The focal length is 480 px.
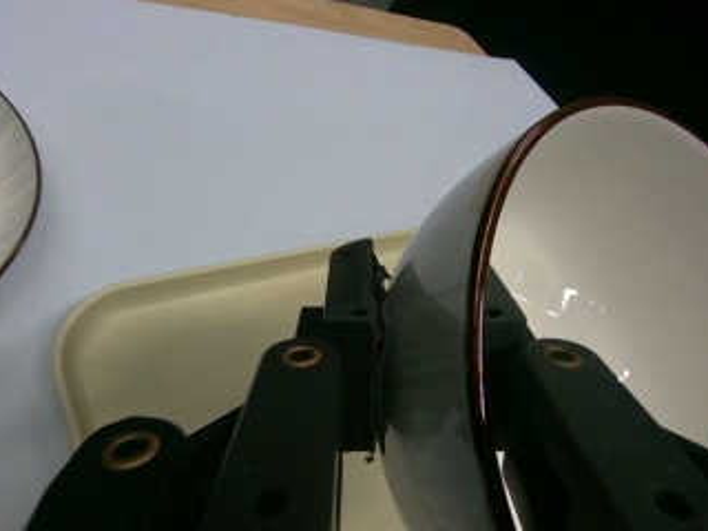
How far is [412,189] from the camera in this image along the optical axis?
1.159ft

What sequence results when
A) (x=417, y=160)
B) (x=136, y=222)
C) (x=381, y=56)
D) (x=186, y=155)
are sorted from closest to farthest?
(x=136, y=222)
(x=186, y=155)
(x=417, y=160)
(x=381, y=56)

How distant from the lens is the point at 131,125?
269mm

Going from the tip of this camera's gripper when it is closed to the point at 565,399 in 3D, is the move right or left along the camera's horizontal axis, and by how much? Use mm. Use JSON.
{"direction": "right", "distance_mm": 17}

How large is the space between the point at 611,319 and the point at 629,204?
43mm

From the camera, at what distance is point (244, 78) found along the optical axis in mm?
340

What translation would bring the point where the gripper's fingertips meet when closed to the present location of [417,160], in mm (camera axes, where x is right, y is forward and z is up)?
(39, 268, 85)

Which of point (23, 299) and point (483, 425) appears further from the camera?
point (23, 299)

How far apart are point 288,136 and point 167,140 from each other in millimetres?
83

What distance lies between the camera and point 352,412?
0.08 m

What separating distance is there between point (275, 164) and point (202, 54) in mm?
107

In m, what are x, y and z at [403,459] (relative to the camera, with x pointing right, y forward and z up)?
(0.009, 0.087, -0.035)

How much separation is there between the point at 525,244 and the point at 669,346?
0.06 m

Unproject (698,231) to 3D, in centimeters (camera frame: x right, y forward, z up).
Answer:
(12.0, 16.5, 1.2)

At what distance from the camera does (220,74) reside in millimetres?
332

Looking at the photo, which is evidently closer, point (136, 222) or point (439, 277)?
point (439, 277)

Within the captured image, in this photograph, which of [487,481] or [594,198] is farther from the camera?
[594,198]

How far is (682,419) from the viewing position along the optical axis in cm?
16.6

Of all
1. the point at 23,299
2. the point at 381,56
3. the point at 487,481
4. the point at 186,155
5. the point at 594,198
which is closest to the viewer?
the point at 487,481

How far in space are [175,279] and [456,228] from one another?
0.516 feet

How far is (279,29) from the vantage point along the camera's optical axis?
0.40 meters

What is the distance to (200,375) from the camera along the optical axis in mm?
203

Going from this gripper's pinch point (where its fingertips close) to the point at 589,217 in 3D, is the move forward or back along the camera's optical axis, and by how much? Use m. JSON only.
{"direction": "forward", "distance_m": 0.058}

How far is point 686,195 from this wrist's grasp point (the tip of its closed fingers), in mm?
115

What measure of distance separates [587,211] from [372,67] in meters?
0.32

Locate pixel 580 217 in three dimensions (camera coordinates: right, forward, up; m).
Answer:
(0.081, 0.170, 0.017)

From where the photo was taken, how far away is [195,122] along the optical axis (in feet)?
0.96
